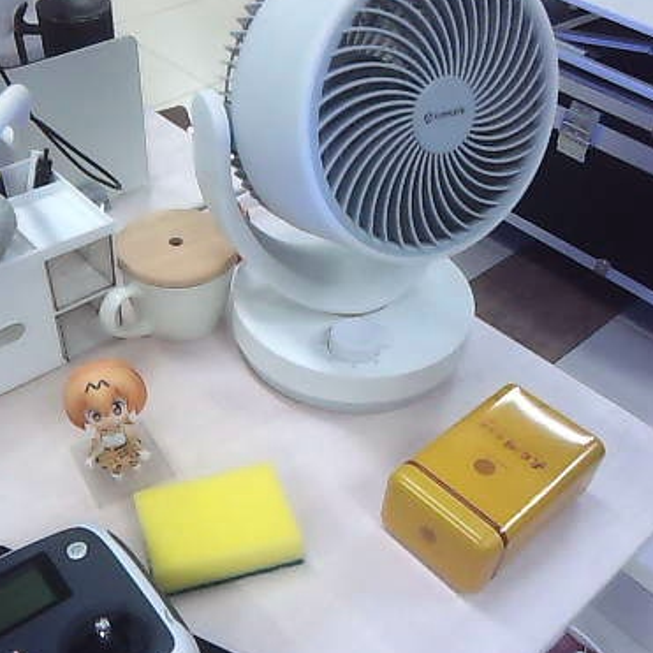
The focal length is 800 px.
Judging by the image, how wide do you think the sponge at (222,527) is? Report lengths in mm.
99

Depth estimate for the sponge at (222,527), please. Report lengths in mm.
531

